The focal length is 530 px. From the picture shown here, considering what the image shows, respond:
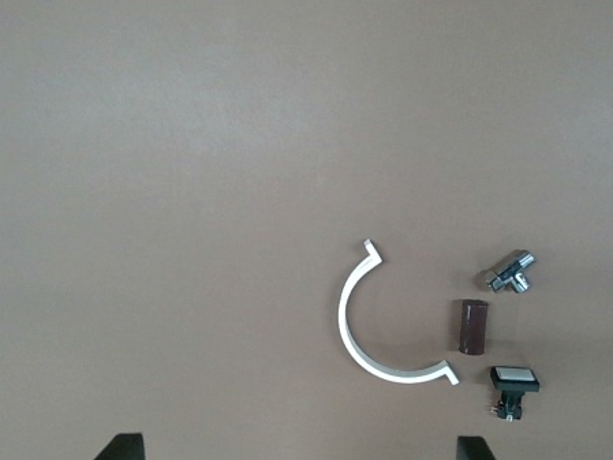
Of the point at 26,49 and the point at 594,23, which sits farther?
the point at 26,49

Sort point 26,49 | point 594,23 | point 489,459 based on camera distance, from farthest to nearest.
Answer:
point 26,49 → point 594,23 → point 489,459

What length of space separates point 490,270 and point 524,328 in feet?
0.27

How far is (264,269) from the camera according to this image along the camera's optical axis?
64.0 cm

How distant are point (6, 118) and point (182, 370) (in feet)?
1.21

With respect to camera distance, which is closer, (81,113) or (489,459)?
(489,459)

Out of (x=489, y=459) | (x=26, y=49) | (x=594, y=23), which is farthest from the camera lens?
(x=26, y=49)

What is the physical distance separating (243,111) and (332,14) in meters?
0.15

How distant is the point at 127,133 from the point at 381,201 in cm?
30.9

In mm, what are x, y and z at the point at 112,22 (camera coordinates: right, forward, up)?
(-221, 630, 236)

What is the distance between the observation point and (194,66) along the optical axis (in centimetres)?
62.4

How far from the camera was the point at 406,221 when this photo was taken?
2.019ft

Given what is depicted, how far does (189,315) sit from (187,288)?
35 millimetres

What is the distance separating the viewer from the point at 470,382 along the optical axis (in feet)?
2.05

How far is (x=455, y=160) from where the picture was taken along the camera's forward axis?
0.60 meters

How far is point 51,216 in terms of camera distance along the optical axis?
0.66 metres

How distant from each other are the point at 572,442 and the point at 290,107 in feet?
1.75

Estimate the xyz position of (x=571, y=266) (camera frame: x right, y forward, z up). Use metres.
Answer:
(0.309, 0.598, -0.043)

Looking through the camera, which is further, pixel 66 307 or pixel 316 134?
pixel 66 307

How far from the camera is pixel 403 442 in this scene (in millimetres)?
642

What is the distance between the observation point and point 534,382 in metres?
0.59

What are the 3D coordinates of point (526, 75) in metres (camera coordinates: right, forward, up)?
(0.243, 0.584, 0.170)

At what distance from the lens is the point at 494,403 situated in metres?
0.62
